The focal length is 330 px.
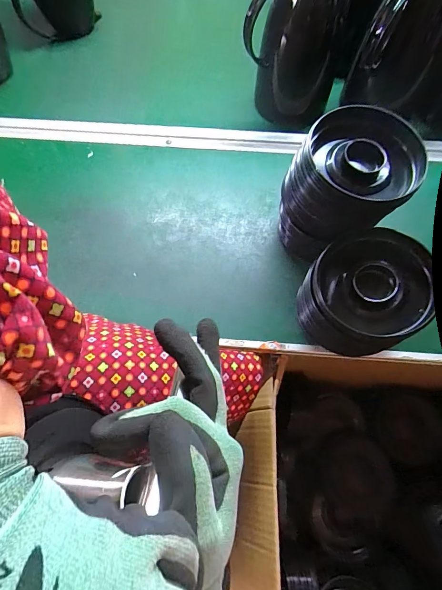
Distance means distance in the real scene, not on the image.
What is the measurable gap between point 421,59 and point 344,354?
46.3 centimetres

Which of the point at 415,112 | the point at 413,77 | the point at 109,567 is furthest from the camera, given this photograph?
the point at 415,112

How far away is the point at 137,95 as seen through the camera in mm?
694

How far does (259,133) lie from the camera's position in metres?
0.554

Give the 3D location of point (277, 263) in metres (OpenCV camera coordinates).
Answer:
(0.080, -0.044, 0.465)

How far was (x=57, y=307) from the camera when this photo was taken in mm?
185

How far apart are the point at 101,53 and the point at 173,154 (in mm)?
328

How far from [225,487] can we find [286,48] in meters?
0.645

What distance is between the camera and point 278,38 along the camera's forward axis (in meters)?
0.560

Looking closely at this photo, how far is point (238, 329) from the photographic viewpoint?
16.76 inches

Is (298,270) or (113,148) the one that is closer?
(298,270)

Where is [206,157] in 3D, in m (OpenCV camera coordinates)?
(-0.024, -0.228, 0.547)

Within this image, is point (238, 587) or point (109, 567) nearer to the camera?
point (109, 567)

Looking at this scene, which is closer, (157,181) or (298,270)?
(298,270)

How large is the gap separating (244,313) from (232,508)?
0.269 m

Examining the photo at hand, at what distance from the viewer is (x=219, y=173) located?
1.755 ft

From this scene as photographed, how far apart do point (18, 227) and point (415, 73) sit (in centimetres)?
61.4

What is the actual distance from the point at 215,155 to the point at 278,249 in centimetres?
20.7

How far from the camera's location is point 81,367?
0.911 feet

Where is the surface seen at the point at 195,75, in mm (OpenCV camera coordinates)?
(-49, -423, 635)

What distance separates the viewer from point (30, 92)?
2.314ft

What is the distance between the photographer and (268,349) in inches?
16.34

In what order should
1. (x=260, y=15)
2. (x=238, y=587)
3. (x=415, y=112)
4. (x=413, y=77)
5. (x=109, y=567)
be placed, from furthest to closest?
(x=415, y=112), (x=413, y=77), (x=260, y=15), (x=238, y=587), (x=109, y=567)
